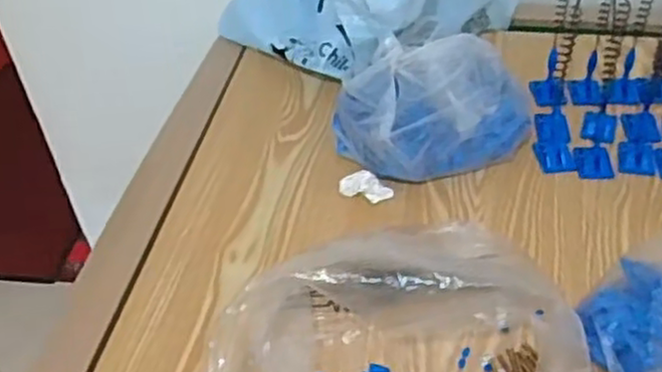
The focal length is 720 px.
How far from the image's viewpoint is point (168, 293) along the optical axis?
2.132ft

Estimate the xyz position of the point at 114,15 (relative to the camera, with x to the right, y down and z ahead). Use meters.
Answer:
(-0.396, -0.313, 1.313)

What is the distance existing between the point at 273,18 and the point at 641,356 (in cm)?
58.4

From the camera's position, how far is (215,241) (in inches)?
27.34

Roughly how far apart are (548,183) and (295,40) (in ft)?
1.16

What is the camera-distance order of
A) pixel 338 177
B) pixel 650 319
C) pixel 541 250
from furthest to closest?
pixel 338 177
pixel 541 250
pixel 650 319

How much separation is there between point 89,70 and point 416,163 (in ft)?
2.87

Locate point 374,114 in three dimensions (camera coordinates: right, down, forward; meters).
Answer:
(0.042, -0.068, 0.690)

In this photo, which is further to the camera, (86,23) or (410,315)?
(86,23)

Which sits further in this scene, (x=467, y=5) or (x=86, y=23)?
(x=86, y=23)

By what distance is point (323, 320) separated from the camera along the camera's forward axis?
604 millimetres

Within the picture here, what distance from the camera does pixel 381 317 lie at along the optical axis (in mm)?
613

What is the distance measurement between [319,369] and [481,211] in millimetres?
236

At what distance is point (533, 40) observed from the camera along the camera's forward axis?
93.2cm

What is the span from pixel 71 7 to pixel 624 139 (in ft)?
3.19

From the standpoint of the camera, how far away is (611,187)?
0.72 m

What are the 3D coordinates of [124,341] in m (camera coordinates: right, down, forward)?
(-0.176, 0.133, 0.613)

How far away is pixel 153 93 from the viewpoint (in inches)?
54.78

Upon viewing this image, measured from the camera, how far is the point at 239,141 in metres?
0.81

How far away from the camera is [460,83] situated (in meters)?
0.72

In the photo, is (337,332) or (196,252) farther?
(196,252)

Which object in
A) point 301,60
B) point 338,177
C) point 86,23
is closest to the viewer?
point 338,177

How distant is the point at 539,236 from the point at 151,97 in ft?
3.05
